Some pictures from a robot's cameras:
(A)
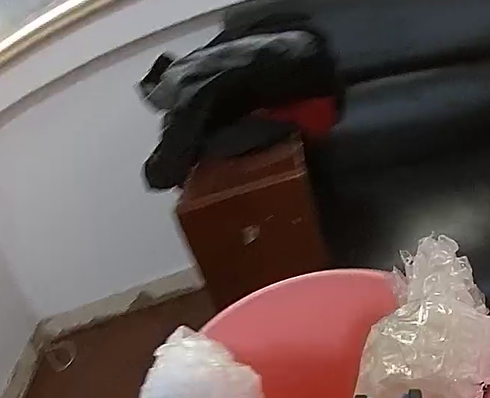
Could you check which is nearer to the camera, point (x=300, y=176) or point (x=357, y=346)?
point (x=357, y=346)
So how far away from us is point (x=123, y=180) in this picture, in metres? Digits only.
1.41
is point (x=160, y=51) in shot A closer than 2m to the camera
Yes
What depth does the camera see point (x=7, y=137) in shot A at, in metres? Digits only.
1.37
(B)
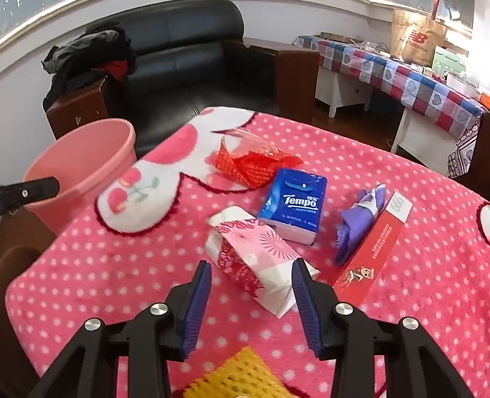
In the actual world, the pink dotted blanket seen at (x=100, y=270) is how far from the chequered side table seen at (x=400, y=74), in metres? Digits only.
1.31
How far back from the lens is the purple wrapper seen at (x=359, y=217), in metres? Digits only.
0.18
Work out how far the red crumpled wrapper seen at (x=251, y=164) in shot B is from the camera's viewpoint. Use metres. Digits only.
0.24
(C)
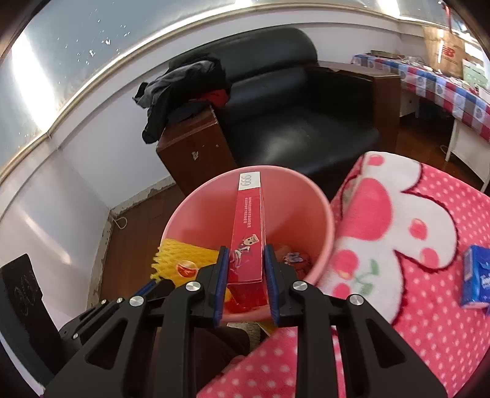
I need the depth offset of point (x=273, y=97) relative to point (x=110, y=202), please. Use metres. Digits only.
-0.50
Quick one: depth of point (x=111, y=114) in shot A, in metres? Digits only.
1.33
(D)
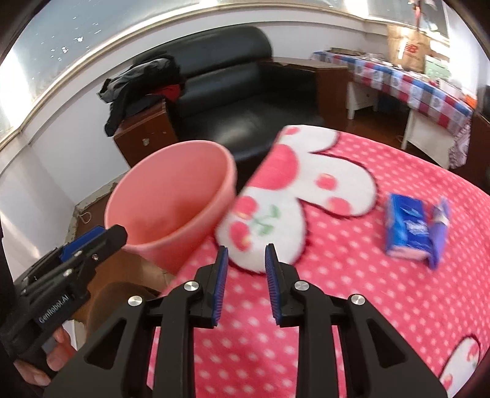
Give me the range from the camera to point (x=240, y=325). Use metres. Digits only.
0.15
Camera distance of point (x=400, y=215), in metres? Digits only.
0.16
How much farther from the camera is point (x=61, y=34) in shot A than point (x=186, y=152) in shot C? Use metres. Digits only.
0.73
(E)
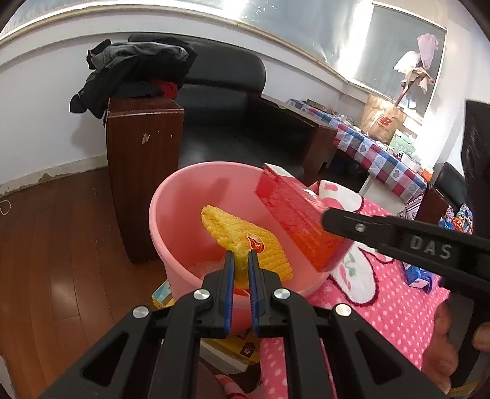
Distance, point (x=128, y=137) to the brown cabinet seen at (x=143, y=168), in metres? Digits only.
0.09
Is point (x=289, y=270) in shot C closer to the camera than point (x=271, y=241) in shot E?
Yes
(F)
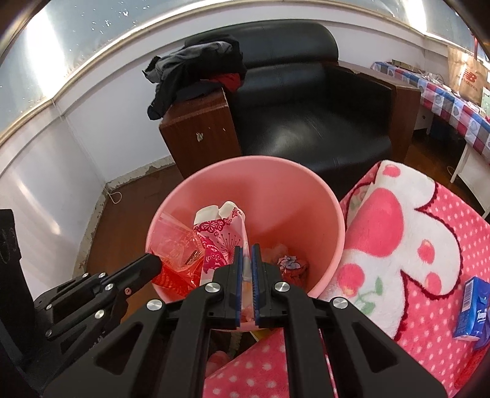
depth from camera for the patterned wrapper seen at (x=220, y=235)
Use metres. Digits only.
0.15
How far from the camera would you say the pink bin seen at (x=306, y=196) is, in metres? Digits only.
0.24
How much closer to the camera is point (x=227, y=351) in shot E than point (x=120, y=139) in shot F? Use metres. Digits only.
0.78
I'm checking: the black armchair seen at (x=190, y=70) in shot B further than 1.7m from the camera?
No
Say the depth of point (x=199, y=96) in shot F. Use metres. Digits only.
0.50
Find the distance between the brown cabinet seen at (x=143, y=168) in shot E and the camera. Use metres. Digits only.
0.43
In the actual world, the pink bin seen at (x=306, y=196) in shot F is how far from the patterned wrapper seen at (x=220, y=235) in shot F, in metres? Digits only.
0.14
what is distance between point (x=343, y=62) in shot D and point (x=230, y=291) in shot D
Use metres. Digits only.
1.52
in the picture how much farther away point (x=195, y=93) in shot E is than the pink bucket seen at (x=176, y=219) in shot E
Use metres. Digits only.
0.57
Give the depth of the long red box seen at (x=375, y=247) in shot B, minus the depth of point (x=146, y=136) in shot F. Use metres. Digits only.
-0.97
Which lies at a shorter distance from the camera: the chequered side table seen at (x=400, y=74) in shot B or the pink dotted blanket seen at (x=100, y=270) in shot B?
pink dotted blanket
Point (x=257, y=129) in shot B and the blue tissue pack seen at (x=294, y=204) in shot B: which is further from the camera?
point (x=257, y=129) in shot B
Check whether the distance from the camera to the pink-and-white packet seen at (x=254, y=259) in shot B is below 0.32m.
Yes
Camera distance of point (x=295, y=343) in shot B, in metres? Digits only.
0.14
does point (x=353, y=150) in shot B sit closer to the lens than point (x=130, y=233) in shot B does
No
